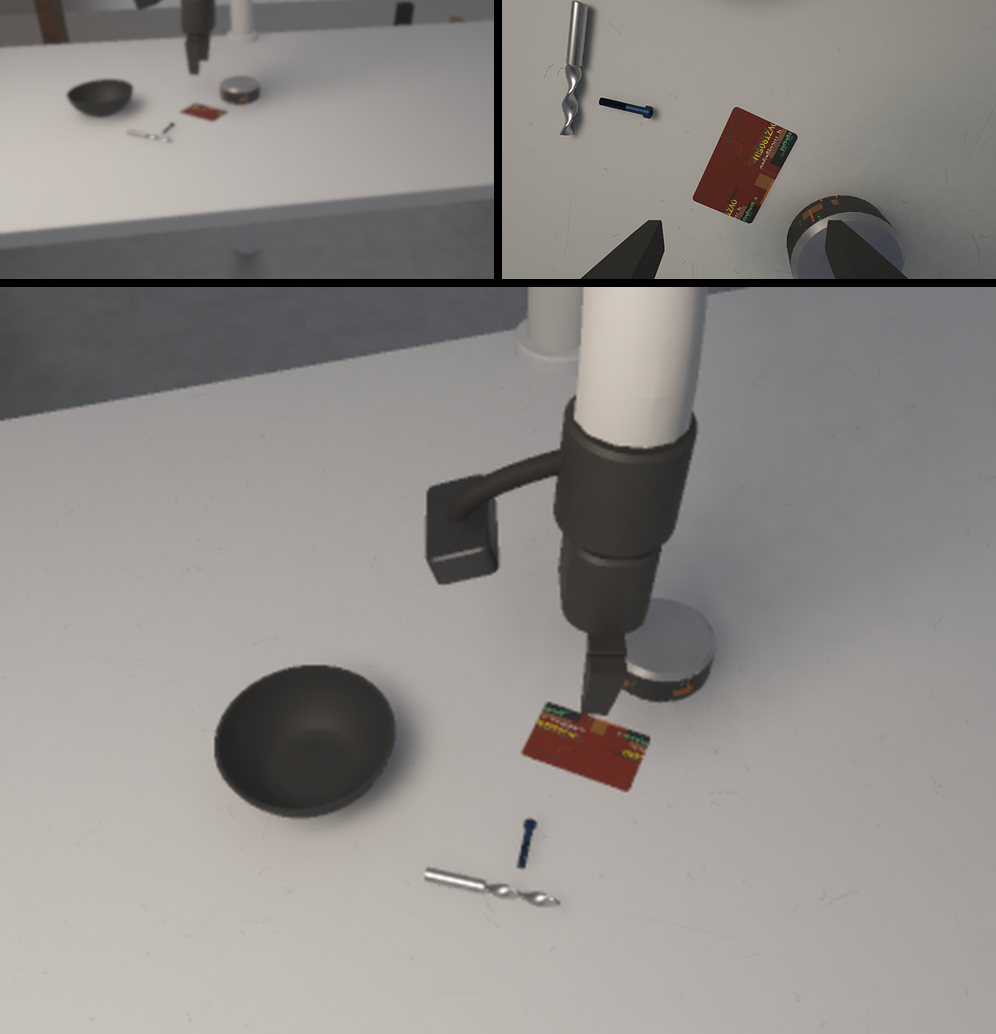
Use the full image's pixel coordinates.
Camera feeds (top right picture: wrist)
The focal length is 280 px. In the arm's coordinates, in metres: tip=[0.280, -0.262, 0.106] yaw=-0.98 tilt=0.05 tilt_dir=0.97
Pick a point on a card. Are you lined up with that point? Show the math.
Card: at (743, 165)
Going straight down, the gripper lands at: (747, 164)
Offset right in the picture ≈ -0.002 m
Offset up in the picture ≈ -0.001 m
Picture right, in the arm's axes = (cos(yaw), sin(yaw)) = (cos(-0.98), sin(-0.98)) = (0.557, -0.830)
Picture up, in the arm's axes = (-sin(yaw), cos(yaw)) = (0.830, 0.557)
Move = offset right × picture right + offset up × picture up = -0.002 × (0.557, -0.830) + (-0.001) × (0.830, 0.557) = (-0.002, 0.001) m
Goal = tip + move = (0.280, -0.262) + (-0.002, 0.001) = (0.278, -0.261) m
Distance to move = √((-0.002)² + 0.001²) = 0.002 m
Lined up (within 0.02 m)? 0.002 < 0.02, so yes
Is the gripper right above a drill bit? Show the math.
Drill bit: at (574, 62)
Going straight down, the gripper lands at: (747, 164)
Offset right in the picture ≈ -0.119 m
Offset up in the picture ≈ 0.076 m
Picture right, in the arm's axes = (cos(yaw), sin(yaw)) = (cos(-0.98), sin(-0.98)) = (0.557, -0.830)
Picture up, in the arm's axes = (-sin(yaw), cos(yaw)) = (0.830, 0.557)
Move = offset right × picture right + offset up × picture up = -0.119 × (0.557, -0.830) + 0.076 × (0.830, 0.557) = (-0.003, 0.141) m
Goal = tip + move = (0.280, -0.262) + (-0.003, 0.141) = (0.277, -0.121) m
Distance to move = √((-0.003)² + 0.141²) = 0.141 m
Lined up (within 0.02 m)? 0.141 ≥ 0.02, so no
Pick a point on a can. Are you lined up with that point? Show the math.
Can: at (814, 233)
Going straight down, the gripper lands at: (747, 164)
Offset right in the picture ≈ 0.049 m
Offset up in the picture ≈ -0.039 m
Picture right, in the arm's axes = (cos(yaw), sin(yaw)) = (cos(-0.98), sin(-0.98)) = (0.557, -0.830)
Picture up, in the arm's axes = (-sin(yaw), cos(yaw)) = (0.830, 0.557)
Move = offset right × picture right + offset up × picture up = 0.049 × (0.557, -0.830) + (-0.039) × (0.830, 0.557) = (-0.005, -0.062) m
Goal = tip + move = (0.280, -0.262) + (-0.005, -0.062) = (0.275, -0.324) m
Distance to move = √((-0.005)² + (-0.062)²) = 0.062 m
Lined up (within 0.02 m)? 0.062 ≥ 0.02, so no
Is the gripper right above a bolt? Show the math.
Bolt: at (627, 107)
Going straight down, the gripper lands at: (747, 164)
Offset right in the picture ≈ -0.087 m
Offset up in the picture ≈ 0.045 m
Picture right, in the arm's axes = (cos(yaw), sin(yaw)) = (cos(-0.98), sin(-0.98)) = (0.557, -0.830)
Picture up, in the arm's axes = (-sin(yaw), cos(yaw)) = (0.830, 0.557)
Move = offset right × picture right + offset up × picture up = -0.087 × (0.557, -0.830) + 0.045 × (0.830, 0.557) = (-0.011, 0.097) m
Goal = tip + move = (0.280, -0.262) + (-0.011, 0.097) = (0.269, -0.165) m
Distance to move = √((-0.011)² + 0.097²) = 0.098 m
Lined up (within 0.02 m)? 0.098 ≥ 0.02, so no
